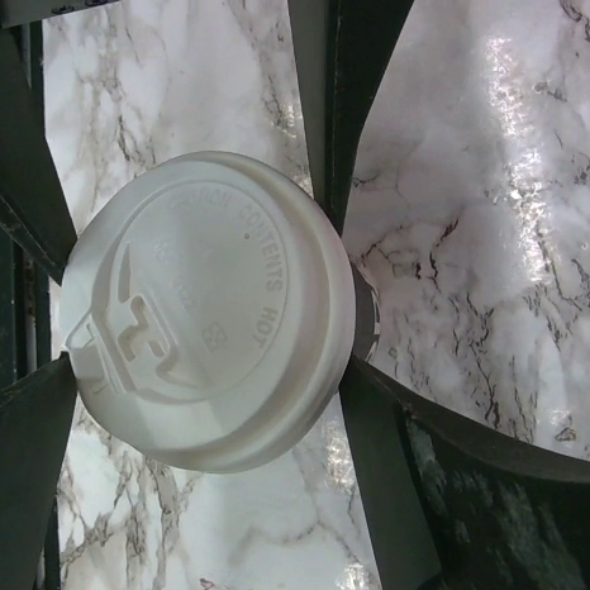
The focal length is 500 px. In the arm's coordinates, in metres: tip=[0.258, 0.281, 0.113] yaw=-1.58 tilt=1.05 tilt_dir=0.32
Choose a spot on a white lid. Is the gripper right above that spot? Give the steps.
White lid: pixel (207, 304)
Going straight down, the gripper lands at: (206, 372)
Offset right in the image ≈ 0.013 m
Offset up in the image ≈ 0.018 m
Image right, in the arm's axes = (cos(yaw), sin(yaw)) = (cos(-1.58), sin(-1.58)) = (-0.009, -1.000)
Image up, in the arm's axes = (-sin(yaw), cos(yaw)) = (1.000, -0.009)
Move = offset right × image right + offset up × image up = 0.013 × (-0.009, -1.000) + 0.018 × (1.000, -0.009) = (0.018, -0.013) m
Goal = tip + move = (0.258, 0.281) + (0.018, -0.013) = (0.276, 0.268) m
Distance to move = √(0.018² + (-0.013)²) = 0.022 m
Lined up (within 0.02 m)? 0.022 ≥ 0.02, so no
